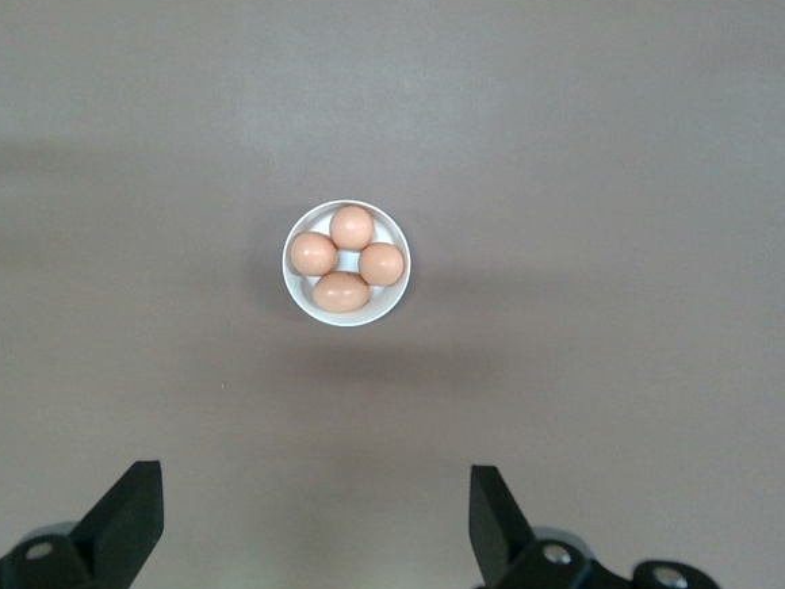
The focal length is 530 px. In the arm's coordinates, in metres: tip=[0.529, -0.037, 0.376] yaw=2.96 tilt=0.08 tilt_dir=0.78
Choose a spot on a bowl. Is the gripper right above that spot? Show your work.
Bowl: pixel (348, 263)
Where the gripper would land: (356, 285)
Gap right in the picture ≈ -0.008 m
Gap up in the picture ≈ 0.016 m
Picture right, in the arm's axes = (cos(yaw), sin(yaw)) = (cos(2.96), sin(2.96)) = (-0.984, 0.181)
Picture up, in the arm's axes = (-sin(yaw), cos(yaw)) = (-0.181, -0.984)
Move = gap right × picture right + gap up × picture up = -0.008 × (-0.984, 0.181) + 0.016 × (-0.181, -0.984) = (0.005, -0.017) m
Goal = tip + move = (0.529, -0.037) + (0.005, -0.017) = (0.534, -0.054) m
Length of the move = √(0.005² + (-0.017)²) = 0.018 m
Lined up (within 0.02 m)? 0.018 < 0.02, so yes
